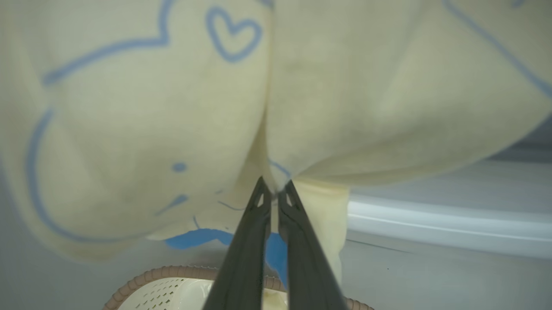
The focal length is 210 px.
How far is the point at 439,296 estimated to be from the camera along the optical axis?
1.167ft

